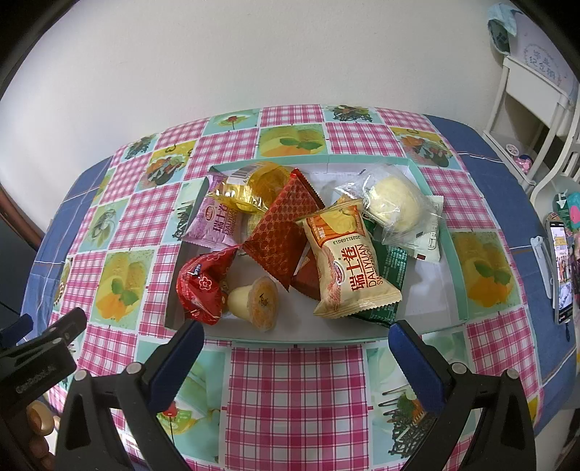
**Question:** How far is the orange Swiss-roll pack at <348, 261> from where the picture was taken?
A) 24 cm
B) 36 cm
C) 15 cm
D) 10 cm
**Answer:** C)

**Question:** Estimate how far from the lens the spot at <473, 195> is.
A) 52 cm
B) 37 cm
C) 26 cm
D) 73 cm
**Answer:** C)

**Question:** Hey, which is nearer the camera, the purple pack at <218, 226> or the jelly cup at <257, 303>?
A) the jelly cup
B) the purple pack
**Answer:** A)

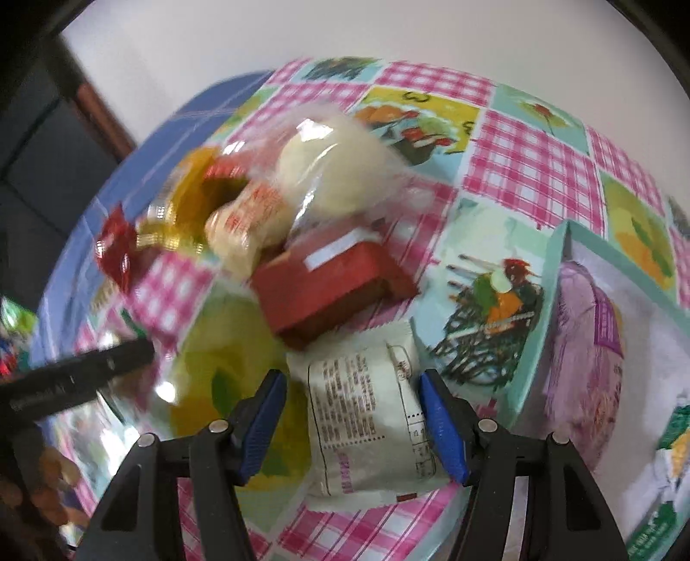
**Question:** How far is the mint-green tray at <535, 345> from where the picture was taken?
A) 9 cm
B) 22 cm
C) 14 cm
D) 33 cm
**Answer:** A)

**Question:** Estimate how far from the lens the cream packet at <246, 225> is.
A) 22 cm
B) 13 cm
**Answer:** B)

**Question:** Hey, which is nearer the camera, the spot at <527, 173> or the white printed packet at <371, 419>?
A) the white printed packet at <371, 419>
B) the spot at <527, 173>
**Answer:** A)

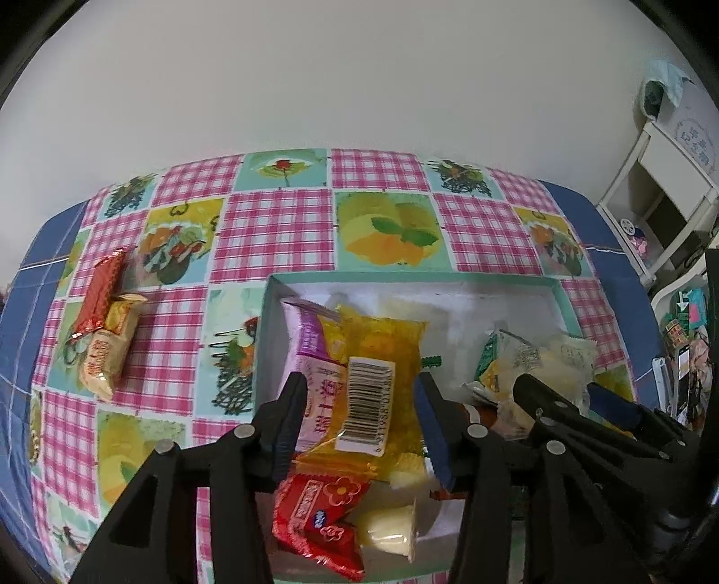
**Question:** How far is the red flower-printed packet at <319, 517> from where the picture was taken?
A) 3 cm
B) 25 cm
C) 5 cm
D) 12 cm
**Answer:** D)

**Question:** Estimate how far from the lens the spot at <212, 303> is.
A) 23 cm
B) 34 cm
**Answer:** A)

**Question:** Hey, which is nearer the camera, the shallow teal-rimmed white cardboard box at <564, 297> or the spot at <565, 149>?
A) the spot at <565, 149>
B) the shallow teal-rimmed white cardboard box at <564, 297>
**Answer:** B)

